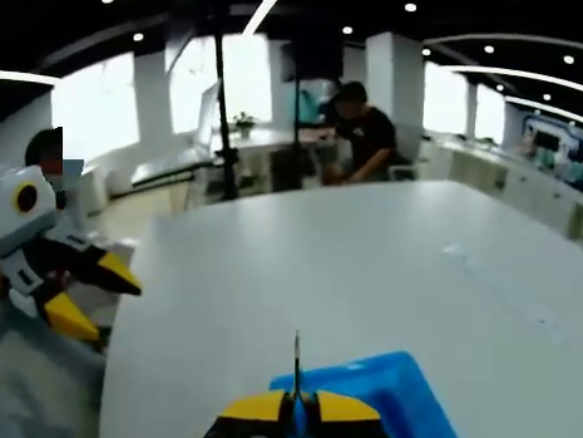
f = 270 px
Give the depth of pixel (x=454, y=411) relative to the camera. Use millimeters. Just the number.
174
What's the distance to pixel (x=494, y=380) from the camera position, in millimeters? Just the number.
194
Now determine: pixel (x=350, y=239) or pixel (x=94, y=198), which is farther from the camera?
pixel (x=94, y=198)
